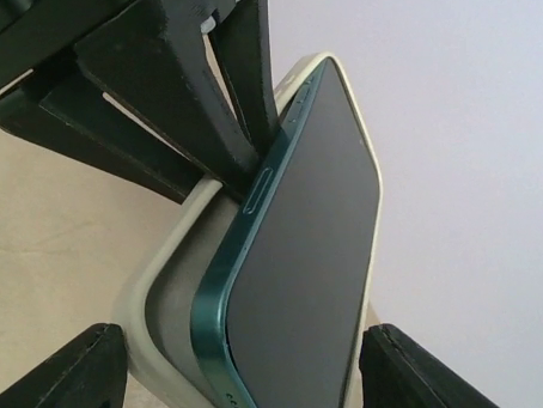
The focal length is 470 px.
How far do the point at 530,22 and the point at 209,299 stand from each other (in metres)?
0.474

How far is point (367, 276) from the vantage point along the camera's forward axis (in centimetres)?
17.7

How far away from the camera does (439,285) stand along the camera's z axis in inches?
21.57

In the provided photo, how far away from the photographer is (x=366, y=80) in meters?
0.552

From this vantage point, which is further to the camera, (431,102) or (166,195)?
(431,102)

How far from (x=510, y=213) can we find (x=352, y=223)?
15.04 inches

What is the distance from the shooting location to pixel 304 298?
0.121 meters

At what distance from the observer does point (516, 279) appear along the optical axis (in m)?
0.498

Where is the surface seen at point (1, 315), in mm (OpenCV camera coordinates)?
(-184, 76, 309)

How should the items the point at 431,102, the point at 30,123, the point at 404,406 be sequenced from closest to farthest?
1. the point at 404,406
2. the point at 30,123
3. the point at 431,102

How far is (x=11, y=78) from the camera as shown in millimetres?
94

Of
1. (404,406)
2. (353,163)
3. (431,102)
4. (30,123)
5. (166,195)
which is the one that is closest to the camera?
(404,406)

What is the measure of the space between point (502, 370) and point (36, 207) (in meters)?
0.497

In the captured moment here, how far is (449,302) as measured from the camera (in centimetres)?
54.5

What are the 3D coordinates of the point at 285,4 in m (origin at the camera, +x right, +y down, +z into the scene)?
(0.018, -0.258, 0.597)

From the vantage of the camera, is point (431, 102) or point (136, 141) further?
point (431, 102)

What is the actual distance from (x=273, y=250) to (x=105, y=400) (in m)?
0.047

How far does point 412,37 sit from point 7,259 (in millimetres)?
447

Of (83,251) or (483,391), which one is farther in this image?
(483,391)

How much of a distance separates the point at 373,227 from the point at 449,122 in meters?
0.355

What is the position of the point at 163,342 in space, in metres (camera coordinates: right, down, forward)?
(-0.022, 0.029, 0.097)

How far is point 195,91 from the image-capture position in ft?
0.309

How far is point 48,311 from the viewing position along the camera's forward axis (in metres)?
0.331
